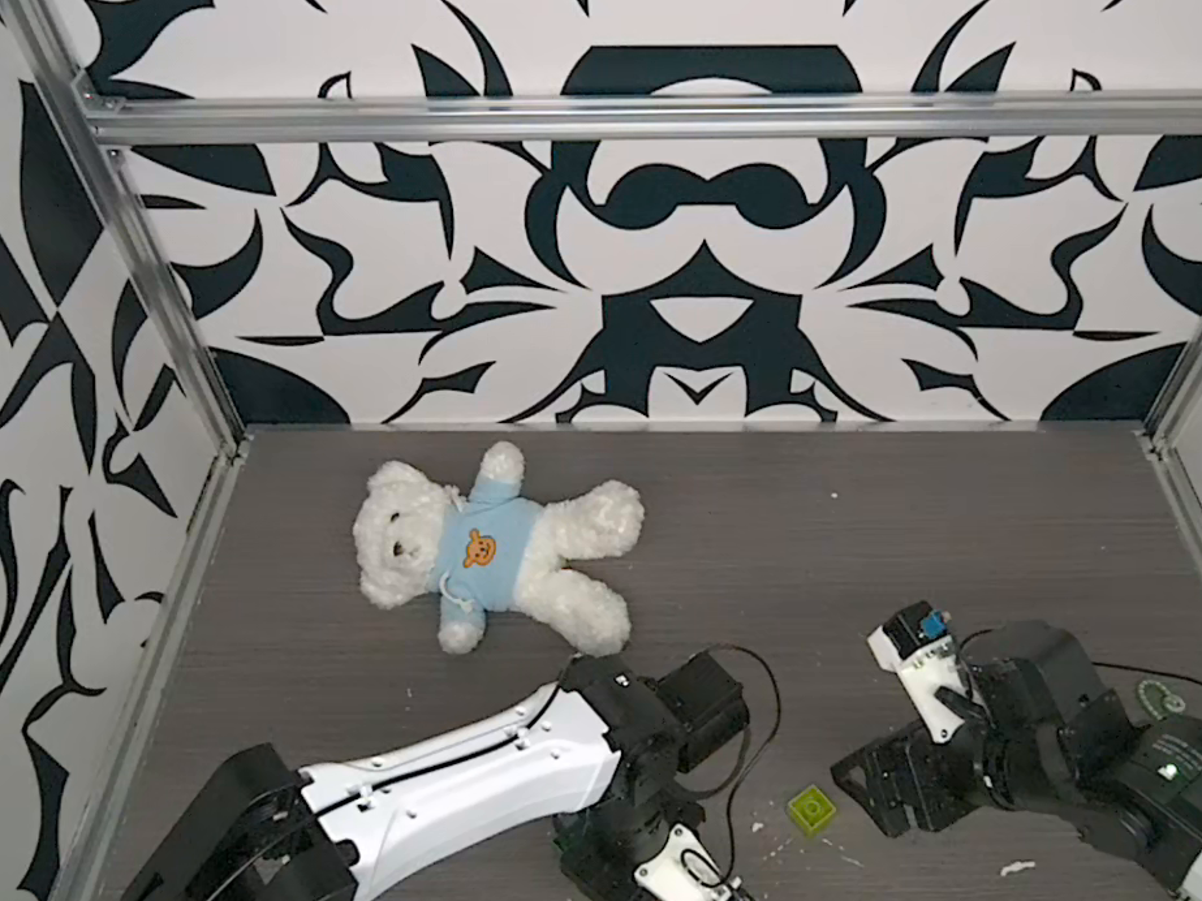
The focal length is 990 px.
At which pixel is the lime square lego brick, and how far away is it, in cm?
(811, 809), 90.2 cm
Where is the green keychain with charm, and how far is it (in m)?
(1157, 701), 0.998 m
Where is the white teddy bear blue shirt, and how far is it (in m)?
(475, 551), 1.009 m
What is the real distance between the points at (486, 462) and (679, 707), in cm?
44.5
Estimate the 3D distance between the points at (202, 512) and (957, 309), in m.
0.941
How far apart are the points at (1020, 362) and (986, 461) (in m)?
0.130
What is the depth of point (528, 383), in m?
1.221
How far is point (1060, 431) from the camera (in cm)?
125.1
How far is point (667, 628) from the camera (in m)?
1.020
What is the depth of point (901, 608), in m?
0.687
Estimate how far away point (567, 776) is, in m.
0.550
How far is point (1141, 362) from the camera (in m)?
1.198
